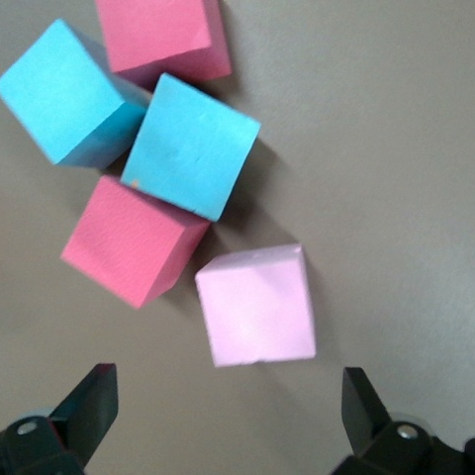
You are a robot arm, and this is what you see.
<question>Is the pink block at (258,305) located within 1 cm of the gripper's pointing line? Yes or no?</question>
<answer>No.</answer>
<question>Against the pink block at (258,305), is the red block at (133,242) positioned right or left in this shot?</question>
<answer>Left.</answer>
